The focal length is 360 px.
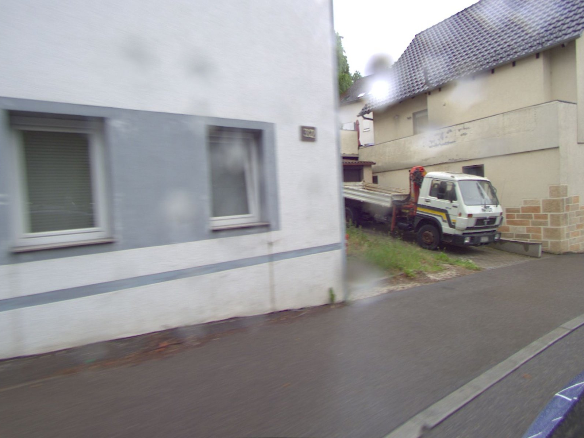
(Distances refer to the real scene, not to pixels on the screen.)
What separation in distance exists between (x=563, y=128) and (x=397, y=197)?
531 centimetres

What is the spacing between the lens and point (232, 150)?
203 inches

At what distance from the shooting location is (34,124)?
341 centimetres

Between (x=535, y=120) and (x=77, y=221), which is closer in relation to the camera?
(x=77, y=221)

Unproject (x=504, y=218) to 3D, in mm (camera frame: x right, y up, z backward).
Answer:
(7559, 9, -13284)

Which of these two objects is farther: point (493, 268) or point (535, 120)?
point (535, 120)

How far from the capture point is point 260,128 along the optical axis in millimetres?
4836

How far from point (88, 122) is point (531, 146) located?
1325 cm

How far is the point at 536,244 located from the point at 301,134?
942 centimetres

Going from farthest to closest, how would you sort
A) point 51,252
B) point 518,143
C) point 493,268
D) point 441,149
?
point 441,149 > point 518,143 > point 493,268 > point 51,252

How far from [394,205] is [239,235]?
28.4 feet

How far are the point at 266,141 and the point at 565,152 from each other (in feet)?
36.9

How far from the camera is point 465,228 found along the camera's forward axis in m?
10.4

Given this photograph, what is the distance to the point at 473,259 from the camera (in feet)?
32.7

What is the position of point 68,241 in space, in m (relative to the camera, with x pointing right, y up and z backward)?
(-2.26, -0.22, -3.58)

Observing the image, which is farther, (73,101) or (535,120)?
(535,120)

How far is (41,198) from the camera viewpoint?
3.59 metres

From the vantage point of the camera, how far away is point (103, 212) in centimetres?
383

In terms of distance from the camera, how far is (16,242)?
10.7ft

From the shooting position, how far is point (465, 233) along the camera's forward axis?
11.6 metres

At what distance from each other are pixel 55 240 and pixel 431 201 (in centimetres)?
1003

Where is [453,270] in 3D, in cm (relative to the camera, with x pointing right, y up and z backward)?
(357, -110, -821)

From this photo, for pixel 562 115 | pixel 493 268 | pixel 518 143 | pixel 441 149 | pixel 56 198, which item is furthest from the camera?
pixel 441 149
